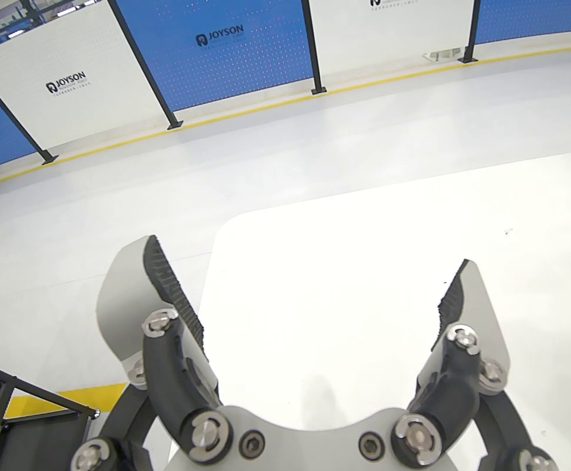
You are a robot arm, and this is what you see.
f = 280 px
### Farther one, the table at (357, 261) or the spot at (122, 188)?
spot at (122, 188)

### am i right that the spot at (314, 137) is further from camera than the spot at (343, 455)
yes

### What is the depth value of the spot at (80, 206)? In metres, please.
2.05

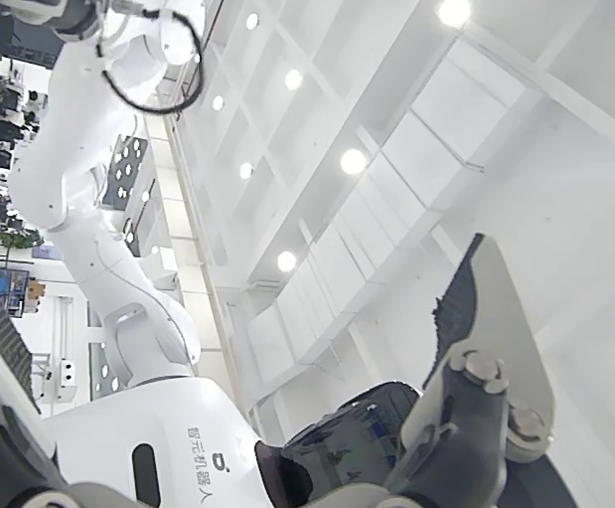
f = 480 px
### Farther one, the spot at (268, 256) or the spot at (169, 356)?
spot at (268, 256)

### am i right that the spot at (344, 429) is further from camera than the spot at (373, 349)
no

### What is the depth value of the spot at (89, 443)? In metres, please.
0.50

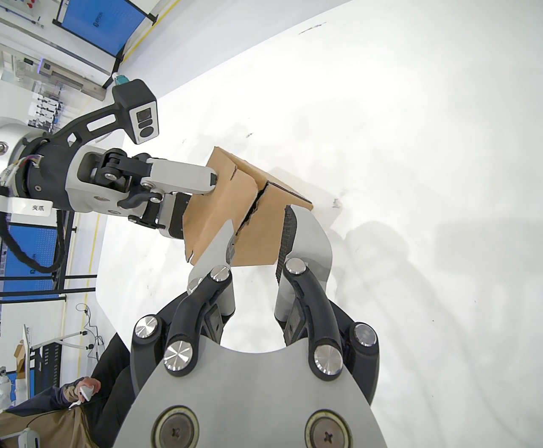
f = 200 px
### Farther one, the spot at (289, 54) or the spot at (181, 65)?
spot at (181, 65)

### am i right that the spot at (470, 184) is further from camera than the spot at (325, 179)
no

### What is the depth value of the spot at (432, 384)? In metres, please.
0.13

